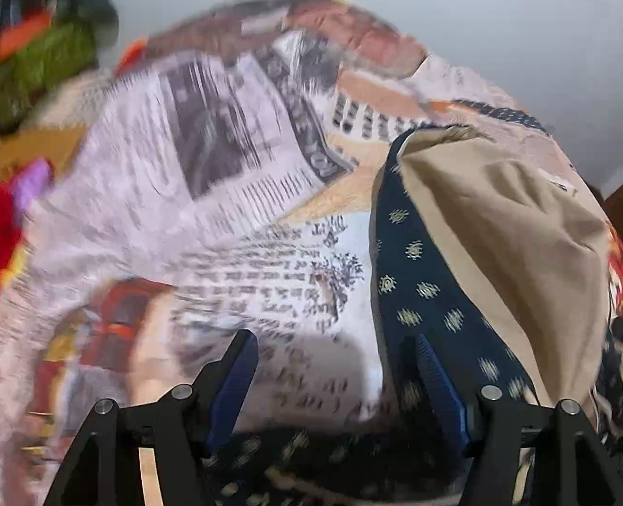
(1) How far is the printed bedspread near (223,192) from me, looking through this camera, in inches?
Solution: roughly 9.3 inches
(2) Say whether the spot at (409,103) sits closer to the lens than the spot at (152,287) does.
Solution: no
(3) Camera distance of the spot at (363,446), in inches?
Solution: roughly 5.1 inches
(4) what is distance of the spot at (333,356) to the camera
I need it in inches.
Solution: roughly 5.6 inches
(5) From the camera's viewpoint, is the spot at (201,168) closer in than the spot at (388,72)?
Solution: yes
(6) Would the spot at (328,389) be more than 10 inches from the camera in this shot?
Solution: no
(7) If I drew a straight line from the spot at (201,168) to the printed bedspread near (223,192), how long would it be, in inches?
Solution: roughly 1.3 inches
